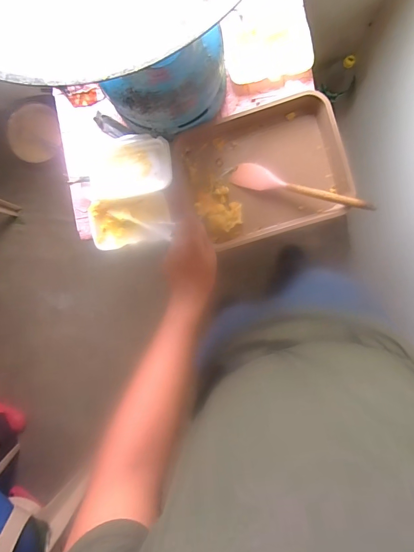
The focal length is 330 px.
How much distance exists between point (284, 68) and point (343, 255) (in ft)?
2.93

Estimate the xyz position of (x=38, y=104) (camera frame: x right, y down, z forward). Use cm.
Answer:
(-82.7, -83.9, 161.7)

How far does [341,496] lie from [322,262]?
1355 millimetres

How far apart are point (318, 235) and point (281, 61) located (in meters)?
0.81

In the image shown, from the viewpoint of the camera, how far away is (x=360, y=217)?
138.2 cm

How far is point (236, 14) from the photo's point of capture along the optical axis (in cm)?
82.5

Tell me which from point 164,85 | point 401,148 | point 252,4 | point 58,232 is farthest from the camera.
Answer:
point 58,232

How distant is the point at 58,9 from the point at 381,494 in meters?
0.57

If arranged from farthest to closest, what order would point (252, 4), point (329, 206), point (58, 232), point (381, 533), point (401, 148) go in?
1. point (58, 232)
2. point (401, 148)
3. point (252, 4)
4. point (329, 206)
5. point (381, 533)

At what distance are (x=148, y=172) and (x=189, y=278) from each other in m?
0.36

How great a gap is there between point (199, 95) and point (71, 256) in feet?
3.92

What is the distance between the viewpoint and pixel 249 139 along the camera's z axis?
0.77m

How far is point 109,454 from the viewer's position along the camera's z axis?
0.38 m

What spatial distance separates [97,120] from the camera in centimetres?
82.8

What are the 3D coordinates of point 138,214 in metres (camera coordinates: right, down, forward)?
(-0.163, -0.147, 0.786)

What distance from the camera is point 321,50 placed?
1.27 metres

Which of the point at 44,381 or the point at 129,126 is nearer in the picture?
the point at 129,126

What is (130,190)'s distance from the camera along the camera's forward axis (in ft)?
2.55

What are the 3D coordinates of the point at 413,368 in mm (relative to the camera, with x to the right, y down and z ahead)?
(225, 101, 360)

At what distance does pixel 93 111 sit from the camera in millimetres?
836

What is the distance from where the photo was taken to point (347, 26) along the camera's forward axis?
3.883 ft

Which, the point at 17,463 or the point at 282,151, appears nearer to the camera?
the point at 282,151
